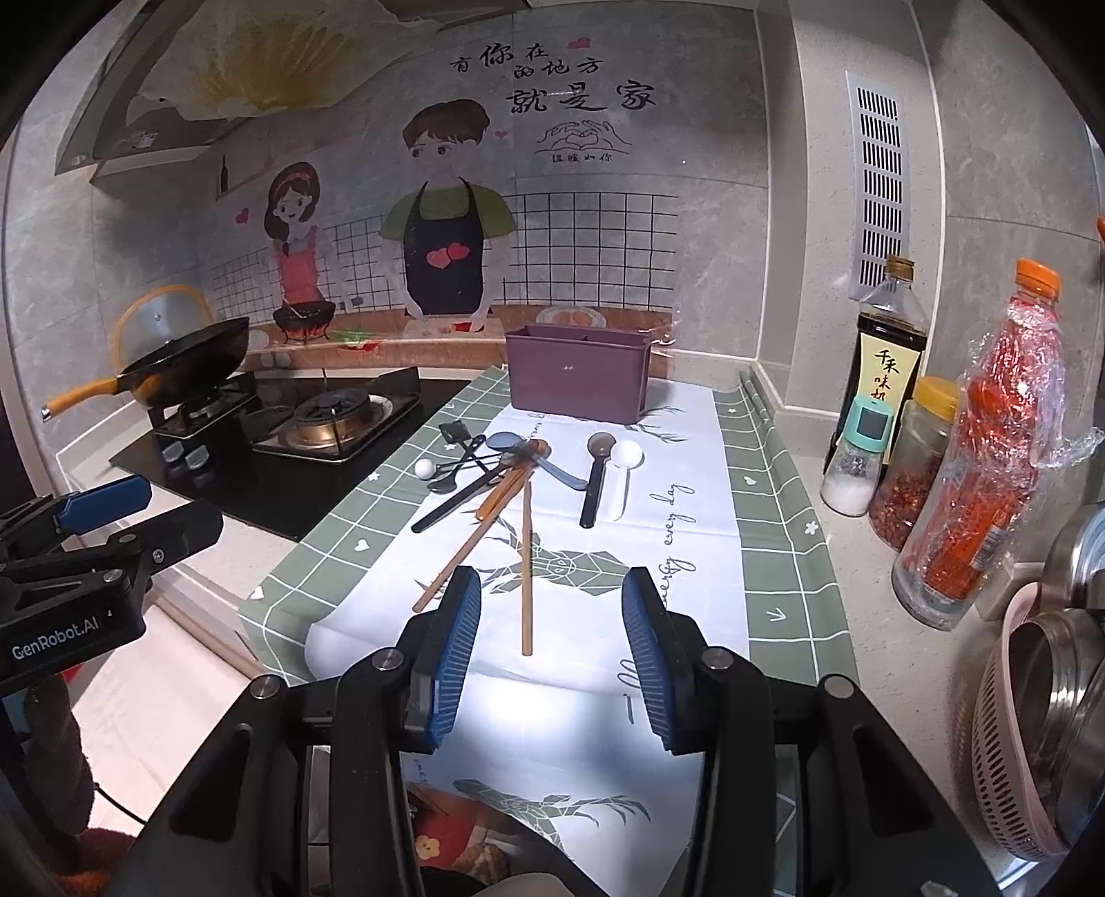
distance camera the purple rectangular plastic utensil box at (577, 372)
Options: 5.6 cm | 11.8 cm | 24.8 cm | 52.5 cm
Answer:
52.5 cm
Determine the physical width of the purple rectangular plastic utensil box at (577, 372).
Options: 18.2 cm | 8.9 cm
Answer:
18.2 cm
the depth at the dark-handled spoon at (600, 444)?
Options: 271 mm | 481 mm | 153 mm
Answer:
481 mm
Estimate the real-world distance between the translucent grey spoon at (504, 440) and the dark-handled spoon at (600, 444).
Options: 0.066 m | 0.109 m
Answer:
0.109 m
